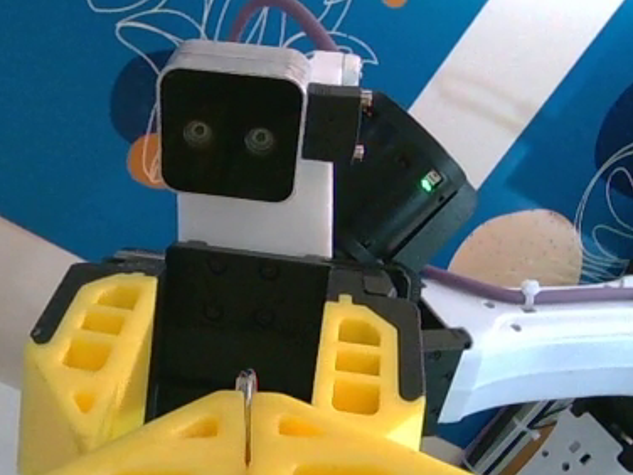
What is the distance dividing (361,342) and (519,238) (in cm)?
65.1

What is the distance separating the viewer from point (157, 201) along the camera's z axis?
2.185 ft

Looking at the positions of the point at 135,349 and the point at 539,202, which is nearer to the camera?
the point at 135,349

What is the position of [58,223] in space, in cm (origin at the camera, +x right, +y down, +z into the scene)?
(-26.2, -1.4, 64.9)

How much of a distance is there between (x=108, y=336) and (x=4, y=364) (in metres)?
0.623

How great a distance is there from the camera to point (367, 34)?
2.121 feet

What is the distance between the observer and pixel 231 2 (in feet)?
1.971

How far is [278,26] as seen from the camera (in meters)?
0.621

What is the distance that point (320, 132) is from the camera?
0.192m

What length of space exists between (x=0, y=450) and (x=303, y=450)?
58.9 centimetres

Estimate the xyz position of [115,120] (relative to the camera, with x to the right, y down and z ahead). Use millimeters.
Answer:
(-195, -113, 620)

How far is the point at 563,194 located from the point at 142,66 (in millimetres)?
489

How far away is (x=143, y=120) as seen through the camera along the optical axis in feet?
2.057

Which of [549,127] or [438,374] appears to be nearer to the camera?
[438,374]

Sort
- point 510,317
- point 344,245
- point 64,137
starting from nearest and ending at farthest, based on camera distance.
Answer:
1. point 344,245
2. point 510,317
3. point 64,137

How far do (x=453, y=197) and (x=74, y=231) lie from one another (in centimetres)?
47.8

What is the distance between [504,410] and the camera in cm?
89.0

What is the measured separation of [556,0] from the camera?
26.77 inches

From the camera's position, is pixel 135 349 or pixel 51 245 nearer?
pixel 135 349

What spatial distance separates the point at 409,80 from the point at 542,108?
156 mm

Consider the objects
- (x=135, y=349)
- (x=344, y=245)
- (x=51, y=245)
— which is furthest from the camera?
(x=51, y=245)

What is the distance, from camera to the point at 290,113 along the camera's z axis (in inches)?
7.19

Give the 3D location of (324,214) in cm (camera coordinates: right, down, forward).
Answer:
(0.2, -0.7, 20.7)
